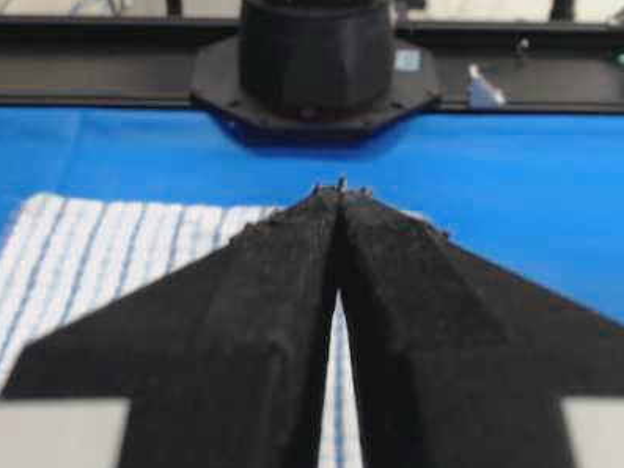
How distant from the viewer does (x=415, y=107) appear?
787 millimetres

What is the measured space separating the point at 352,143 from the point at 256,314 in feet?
2.237

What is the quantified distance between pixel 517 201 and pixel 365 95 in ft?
0.489

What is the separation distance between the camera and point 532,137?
78.5 cm

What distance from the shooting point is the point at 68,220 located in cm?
66.8

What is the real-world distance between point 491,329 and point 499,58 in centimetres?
84.8

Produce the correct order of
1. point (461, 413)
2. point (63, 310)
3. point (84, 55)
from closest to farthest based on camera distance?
point (461, 413) < point (63, 310) < point (84, 55)

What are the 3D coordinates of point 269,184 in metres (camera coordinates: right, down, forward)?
(-0.030, -0.035, 0.713)

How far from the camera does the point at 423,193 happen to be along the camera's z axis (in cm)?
71.2

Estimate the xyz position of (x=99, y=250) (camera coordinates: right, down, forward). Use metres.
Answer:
(-0.136, 0.011, 0.640)

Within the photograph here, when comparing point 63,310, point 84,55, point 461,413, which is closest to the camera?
point 461,413

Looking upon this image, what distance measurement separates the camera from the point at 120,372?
0.079 m

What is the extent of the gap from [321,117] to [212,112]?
9.1 cm

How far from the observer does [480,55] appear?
911 millimetres

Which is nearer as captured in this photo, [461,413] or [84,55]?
[461,413]

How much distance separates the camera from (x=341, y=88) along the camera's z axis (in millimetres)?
755

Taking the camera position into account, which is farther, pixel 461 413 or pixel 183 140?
pixel 183 140

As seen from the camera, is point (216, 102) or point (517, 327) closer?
point (517, 327)

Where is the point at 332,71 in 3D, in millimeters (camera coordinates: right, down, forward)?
(15, -122, 745)

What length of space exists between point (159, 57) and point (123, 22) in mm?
54

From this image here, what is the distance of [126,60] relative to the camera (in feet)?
2.900

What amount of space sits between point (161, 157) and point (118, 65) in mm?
171

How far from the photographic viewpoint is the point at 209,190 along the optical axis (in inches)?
27.75
